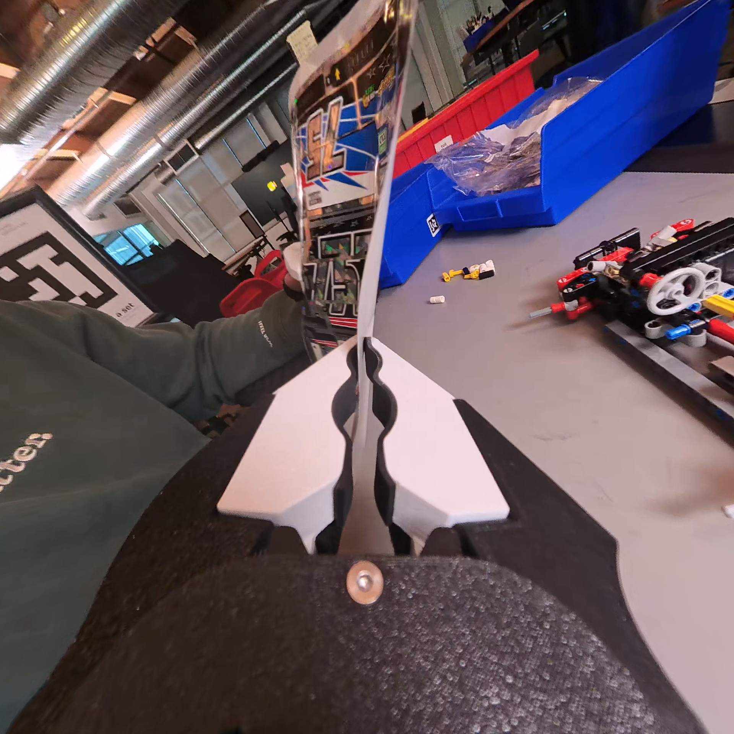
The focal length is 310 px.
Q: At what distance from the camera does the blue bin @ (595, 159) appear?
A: Approximately 33.5 centimetres.
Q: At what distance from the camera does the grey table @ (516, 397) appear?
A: Approximately 21.1 centimetres.
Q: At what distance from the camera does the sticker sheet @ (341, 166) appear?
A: Approximately 14.8 centimetres.
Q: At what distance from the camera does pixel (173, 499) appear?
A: Approximately 6.6 centimetres.
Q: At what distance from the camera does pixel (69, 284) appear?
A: Approximately 61.8 centimetres.
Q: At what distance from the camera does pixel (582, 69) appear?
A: Approximately 45.9 centimetres.
